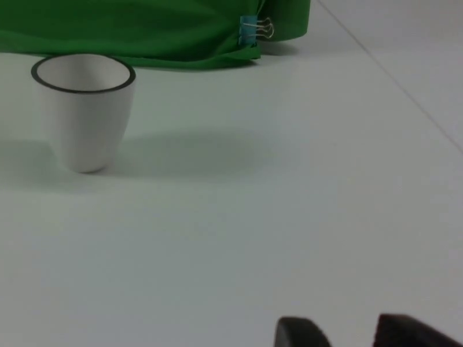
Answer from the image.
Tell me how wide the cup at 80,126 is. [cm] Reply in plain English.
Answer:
Width-wise, the cup at 80,126 comes in at 7.0 centimetres.
